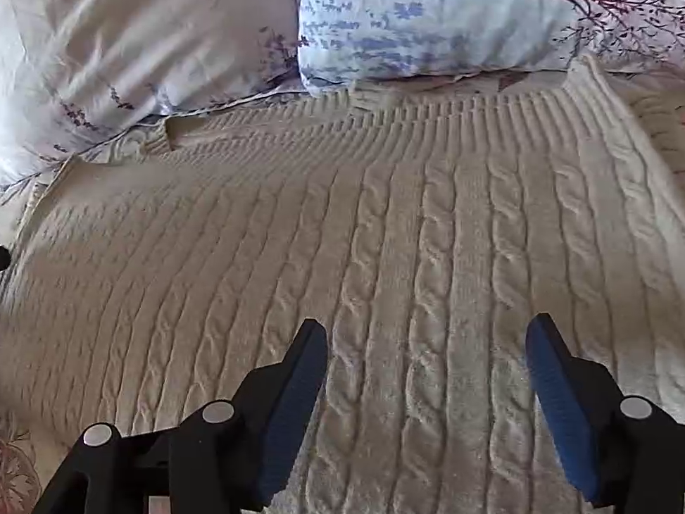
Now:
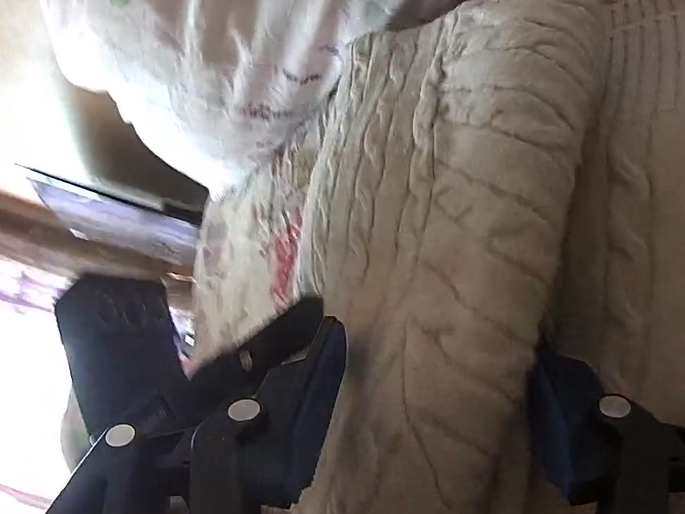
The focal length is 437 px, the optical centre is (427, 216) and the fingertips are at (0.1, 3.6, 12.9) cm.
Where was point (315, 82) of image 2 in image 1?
[127, 111]
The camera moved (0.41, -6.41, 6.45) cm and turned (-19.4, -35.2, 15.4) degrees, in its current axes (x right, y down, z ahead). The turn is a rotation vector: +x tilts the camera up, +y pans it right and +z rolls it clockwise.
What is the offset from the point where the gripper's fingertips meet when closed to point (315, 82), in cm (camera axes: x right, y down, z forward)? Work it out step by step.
Same point in image 1: (127, 111)
Lens distortion: too large to triangulate
Depth by eye: about 30.5 cm
Right of the camera: about -8.2 cm
Down from the camera: about -10.0 cm
Offset = (right, down, depth) - fingertips = (-8.2, -10.0, 30.5) - (0.1, 3.6, 12.9) = (-8.3, -13.6, 17.6) cm
Between the fingers? no
